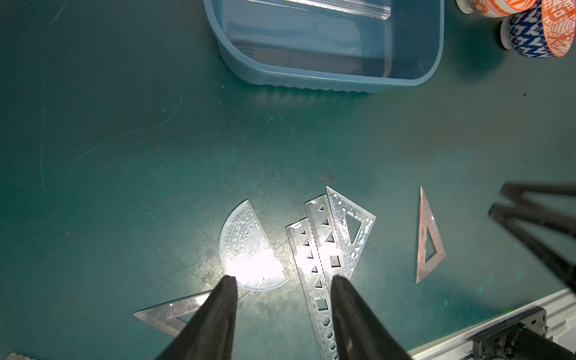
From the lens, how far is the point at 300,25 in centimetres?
23.3

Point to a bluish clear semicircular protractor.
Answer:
[247,249]

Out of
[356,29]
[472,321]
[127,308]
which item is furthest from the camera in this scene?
[472,321]

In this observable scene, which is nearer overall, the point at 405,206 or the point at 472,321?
the point at 405,206

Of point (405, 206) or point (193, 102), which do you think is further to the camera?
point (405, 206)

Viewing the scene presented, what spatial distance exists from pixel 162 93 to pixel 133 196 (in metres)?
0.098

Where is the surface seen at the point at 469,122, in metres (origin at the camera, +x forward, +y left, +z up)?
(0.327, -0.300, 0.080)

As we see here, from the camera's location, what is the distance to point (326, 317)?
261 mm

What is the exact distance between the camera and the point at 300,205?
244mm

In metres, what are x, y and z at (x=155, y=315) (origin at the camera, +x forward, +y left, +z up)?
(0.202, 0.130, -0.133)

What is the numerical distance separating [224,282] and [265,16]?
245 mm

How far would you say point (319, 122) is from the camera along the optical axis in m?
0.248

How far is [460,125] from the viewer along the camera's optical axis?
321mm

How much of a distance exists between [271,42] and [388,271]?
31.9 cm

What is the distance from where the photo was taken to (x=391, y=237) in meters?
0.287

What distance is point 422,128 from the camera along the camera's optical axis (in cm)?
29.8

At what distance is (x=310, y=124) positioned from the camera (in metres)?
0.245

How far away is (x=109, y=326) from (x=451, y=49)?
0.541m

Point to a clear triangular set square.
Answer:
(352, 230)
